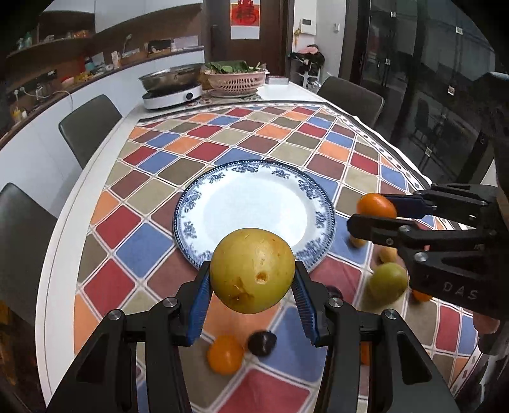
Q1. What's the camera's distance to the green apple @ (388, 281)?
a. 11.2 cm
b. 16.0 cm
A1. b

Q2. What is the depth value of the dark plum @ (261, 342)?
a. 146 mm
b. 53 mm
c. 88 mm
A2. a

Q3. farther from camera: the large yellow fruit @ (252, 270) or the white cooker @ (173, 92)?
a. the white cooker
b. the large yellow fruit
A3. a

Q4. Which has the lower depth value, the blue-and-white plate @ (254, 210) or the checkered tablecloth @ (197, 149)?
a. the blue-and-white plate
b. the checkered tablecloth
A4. a

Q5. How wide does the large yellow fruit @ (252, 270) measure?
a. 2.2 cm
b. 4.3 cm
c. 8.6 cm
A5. b

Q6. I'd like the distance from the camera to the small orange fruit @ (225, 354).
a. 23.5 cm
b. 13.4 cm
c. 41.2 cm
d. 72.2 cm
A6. b

